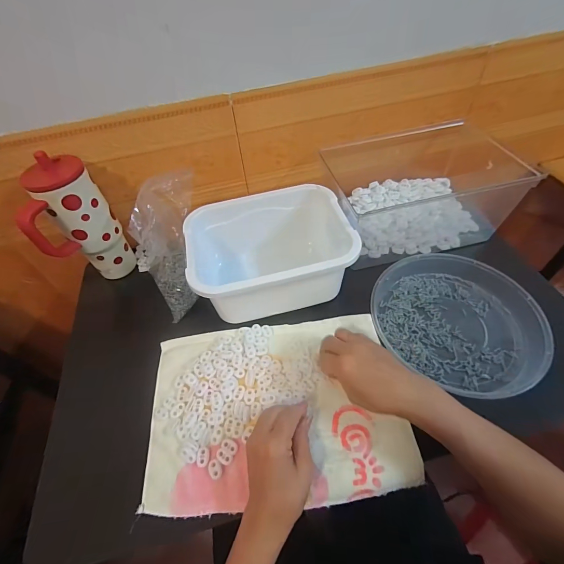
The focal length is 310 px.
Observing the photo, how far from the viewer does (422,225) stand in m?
0.596

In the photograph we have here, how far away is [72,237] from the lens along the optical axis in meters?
0.503

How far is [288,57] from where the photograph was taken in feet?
3.254

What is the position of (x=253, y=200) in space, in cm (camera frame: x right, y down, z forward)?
(-5.0, -14.3, 53.9)

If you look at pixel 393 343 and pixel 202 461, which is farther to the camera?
pixel 393 343

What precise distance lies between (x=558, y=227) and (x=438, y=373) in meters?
0.840

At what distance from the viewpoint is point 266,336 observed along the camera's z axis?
48.7 centimetres

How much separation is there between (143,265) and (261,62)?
0.775 m

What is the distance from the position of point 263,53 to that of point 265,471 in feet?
3.660

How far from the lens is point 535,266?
1.016m

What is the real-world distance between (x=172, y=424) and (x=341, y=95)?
1.921ft

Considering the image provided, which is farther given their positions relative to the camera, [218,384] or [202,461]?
[218,384]

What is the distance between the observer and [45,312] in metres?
0.761

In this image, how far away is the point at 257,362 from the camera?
1.506 feet

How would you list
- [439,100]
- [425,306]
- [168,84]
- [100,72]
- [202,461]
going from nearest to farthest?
[202,461] → [425,306] → [439,100] → [100,72] → [168,84]

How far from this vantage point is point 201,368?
46.2 centimetres

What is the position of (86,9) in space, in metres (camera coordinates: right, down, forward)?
(-0.417, -0.581, 0.645)

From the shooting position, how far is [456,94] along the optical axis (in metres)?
0.587

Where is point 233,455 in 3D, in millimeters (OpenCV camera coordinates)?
(-61, 217, 388)

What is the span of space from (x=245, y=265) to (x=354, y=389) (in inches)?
12.97

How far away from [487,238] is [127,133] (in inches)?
26.35

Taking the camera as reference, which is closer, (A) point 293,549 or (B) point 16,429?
(A) point 293,549

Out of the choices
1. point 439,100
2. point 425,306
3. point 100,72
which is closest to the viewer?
point 425,306
